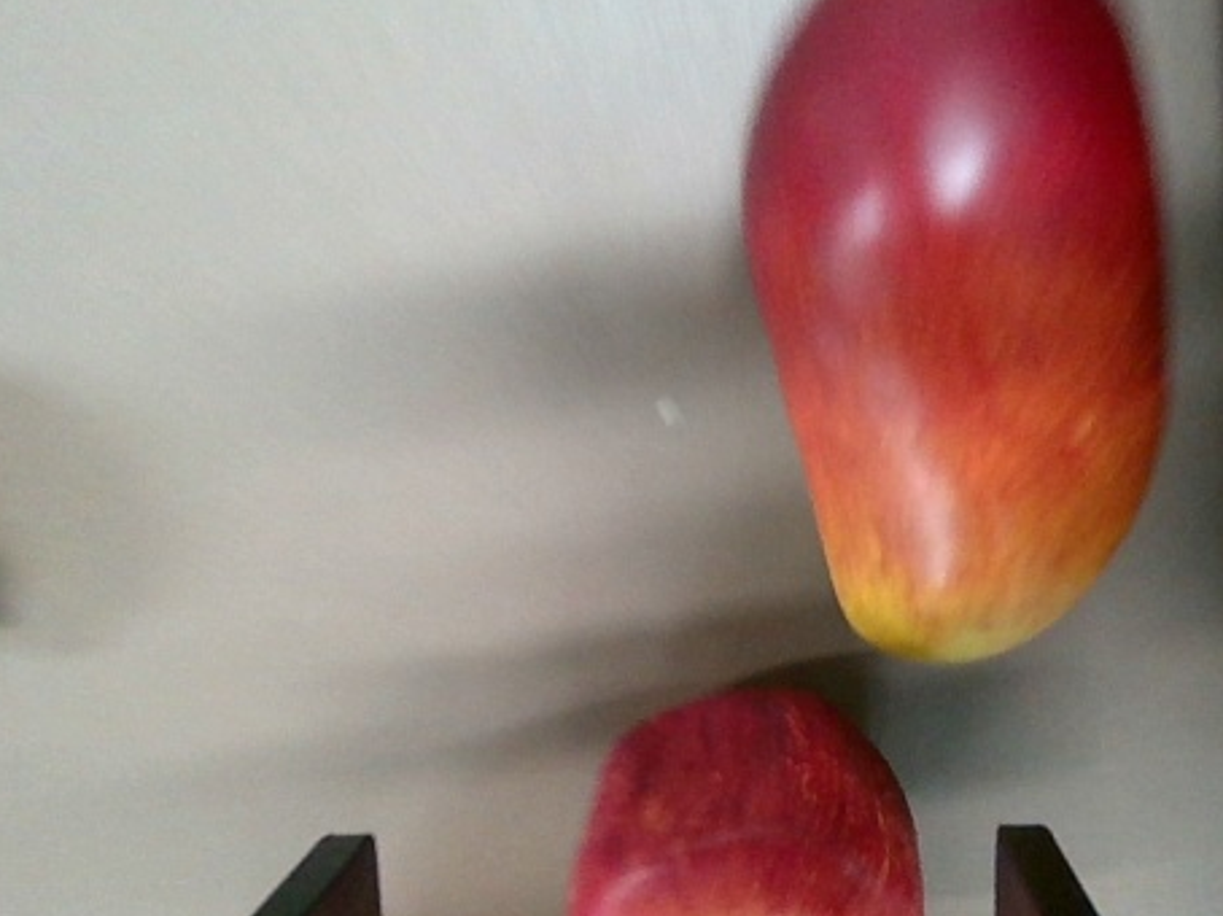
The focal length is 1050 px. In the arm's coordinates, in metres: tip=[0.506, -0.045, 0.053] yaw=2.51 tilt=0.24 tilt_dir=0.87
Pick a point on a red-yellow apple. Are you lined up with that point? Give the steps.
Red-yellow apple: pixel (747, 911)
Where the gripper would land: (700, 796)
Gap right in the image ≈ 0.008 m
Gap up in the image ≈ -0.013 m
Image right, in the arm's axes = (cos(yaw), sin(yaw)) = (cos(2.51), sin(2.51)) = (-0.807, 0.590)
Image up, in the arm's axes = (-sin(yaw), cos(yaw)) = (-0.590, -0.807)
Move = gap right × image right + gap up × image up = 0.008 × (-0.807, 0.590) + (-0.013) × (-0.590, -0.807) = (0.001, 0.015) m
Goal = tip + move = (0.506, -0.045) + (0.001, 0.015) = (0.507, -0.030) m
Length of the move = √(0.001² + 0.015²) = 0.015 m
Lined up (within 0.02 m)? 0.015 < 0.02, so yes
